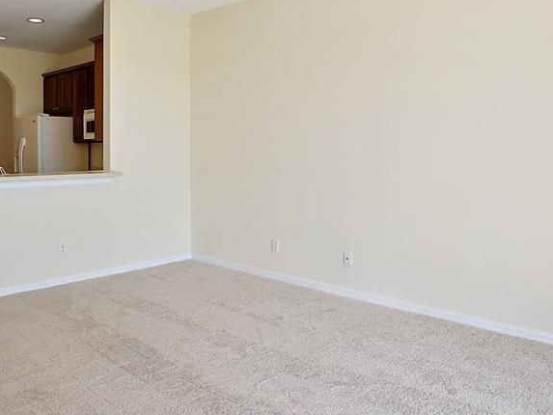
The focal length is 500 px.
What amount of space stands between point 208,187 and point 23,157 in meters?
2.57

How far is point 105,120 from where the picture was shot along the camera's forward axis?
468 centimetres

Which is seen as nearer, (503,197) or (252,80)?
(503,197)

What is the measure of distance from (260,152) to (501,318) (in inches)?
94.5

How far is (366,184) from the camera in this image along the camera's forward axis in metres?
4.08

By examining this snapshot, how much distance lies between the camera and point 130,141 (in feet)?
15.8

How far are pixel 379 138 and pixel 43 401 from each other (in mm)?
2860

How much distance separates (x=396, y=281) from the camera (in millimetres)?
3999

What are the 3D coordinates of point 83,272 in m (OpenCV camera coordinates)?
(-1.79, 0.60, 4.58)

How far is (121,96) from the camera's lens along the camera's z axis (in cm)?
470

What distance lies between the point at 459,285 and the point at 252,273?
1.95m

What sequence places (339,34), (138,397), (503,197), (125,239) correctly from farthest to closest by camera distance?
(125,239) → (339,34) → (503,197) → (138,397)

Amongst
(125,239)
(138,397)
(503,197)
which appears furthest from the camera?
(125,239)

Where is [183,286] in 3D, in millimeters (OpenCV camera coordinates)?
(-818, 678, 4414)

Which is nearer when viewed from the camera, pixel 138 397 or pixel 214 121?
pixel 138 397

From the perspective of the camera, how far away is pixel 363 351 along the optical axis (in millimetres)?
3134

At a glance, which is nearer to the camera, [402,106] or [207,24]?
[402,106]

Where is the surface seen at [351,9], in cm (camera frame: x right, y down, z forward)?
(60, -160, 400)

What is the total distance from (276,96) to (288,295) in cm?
178

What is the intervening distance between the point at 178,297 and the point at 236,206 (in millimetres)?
1267

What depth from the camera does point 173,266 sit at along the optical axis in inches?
201

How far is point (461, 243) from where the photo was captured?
3.64 metres

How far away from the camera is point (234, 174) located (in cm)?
501
